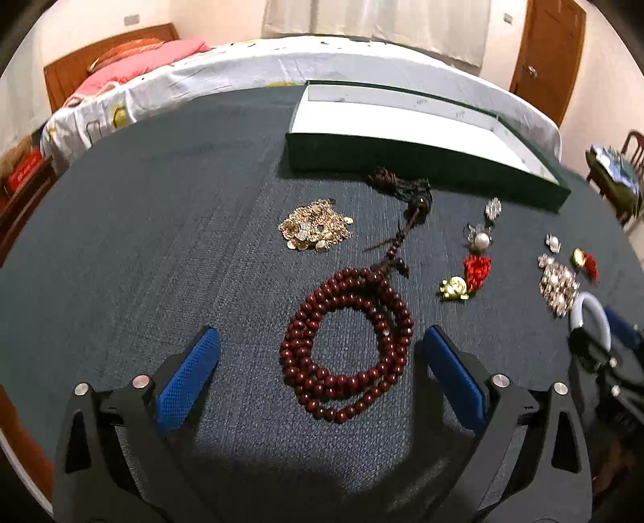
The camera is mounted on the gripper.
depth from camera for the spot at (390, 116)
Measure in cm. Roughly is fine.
Maybe 29 cm.
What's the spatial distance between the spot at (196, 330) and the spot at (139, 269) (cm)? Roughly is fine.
Just about 7 cm.
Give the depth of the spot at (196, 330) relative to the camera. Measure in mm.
The camera is 112 mm from the spot at (196, 330).
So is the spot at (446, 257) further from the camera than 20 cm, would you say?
no
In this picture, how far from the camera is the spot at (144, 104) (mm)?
It's 475 mm away.
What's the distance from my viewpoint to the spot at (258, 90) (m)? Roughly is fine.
It's 0.43 m away.
